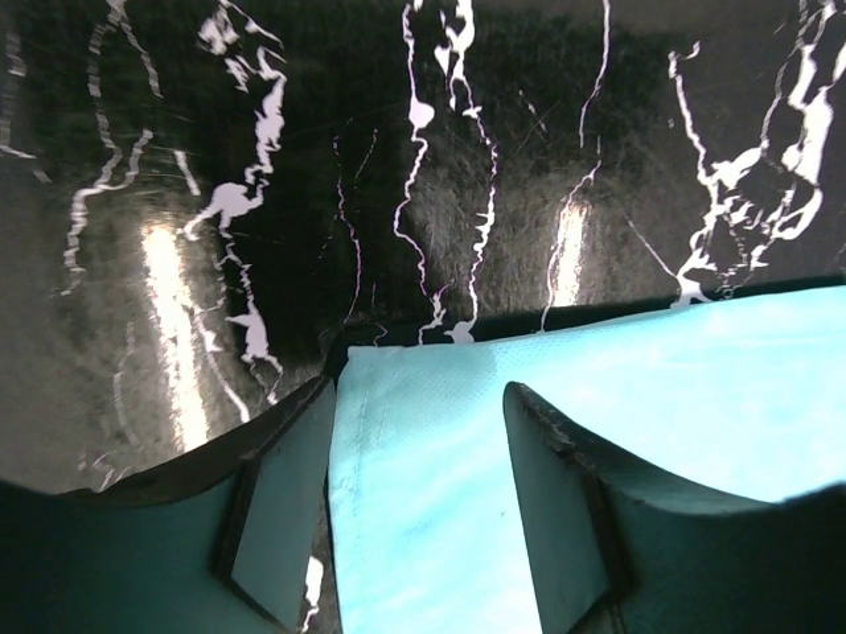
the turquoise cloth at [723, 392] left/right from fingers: 126 mm to the right
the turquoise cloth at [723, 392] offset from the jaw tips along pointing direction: 34 mm
